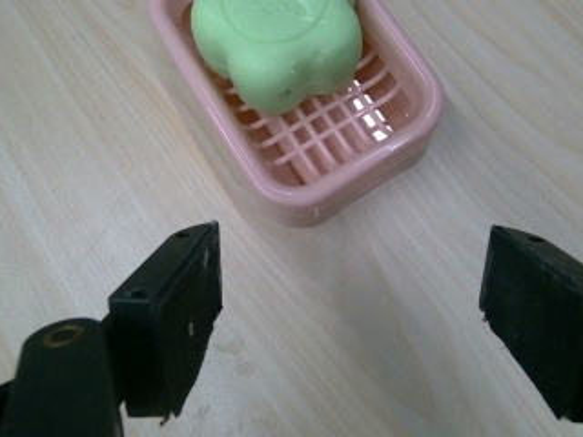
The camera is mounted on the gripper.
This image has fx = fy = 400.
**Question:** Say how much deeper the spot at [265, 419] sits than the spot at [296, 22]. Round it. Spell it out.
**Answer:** Three centimetres.

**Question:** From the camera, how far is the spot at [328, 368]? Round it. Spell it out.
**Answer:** Seventeen centimetres.

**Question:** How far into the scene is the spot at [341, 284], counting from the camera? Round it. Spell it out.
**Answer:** Seventeen centimetres.

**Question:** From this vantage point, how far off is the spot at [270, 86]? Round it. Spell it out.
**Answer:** Fourteen centimetres.

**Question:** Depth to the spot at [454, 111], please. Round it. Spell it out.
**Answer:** Eighteen centimetres.

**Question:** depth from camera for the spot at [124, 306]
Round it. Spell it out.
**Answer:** Seven centimetres.

